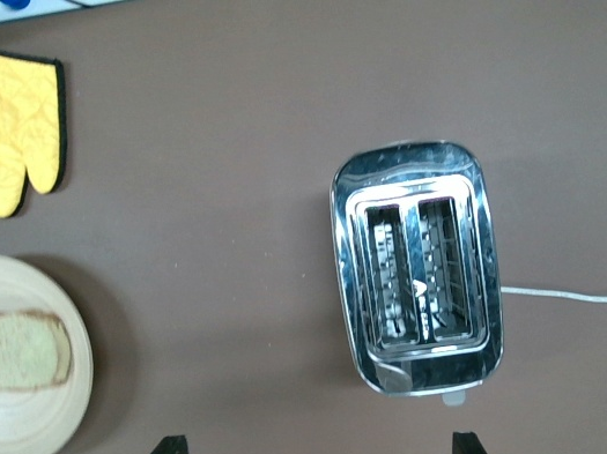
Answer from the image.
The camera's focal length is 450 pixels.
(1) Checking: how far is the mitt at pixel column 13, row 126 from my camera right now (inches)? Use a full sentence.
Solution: Relative to the camera, the mitt at pixel column 13, row 126 sits at a depth of 24.1 in.
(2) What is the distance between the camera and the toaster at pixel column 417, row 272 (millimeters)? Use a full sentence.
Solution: Relative to the camera, the toaster at pixel column 417, row 272 sits at a depth of 437 mm.
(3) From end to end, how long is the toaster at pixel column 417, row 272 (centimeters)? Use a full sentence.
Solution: The physical length of the toaster at pixel column 417, row 272 comes to roughly 24.8 cm.
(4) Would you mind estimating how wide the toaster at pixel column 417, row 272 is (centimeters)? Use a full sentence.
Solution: Width-wise, the toaster at pixel column 417, row 272 comes in at 15.6 cm.
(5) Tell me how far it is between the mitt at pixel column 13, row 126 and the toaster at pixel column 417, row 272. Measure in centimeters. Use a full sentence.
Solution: The segment joining the mitt at pixel column 13, row 126 and the toaster at pixel column 417, row 272 has a length of 59.6 cm.
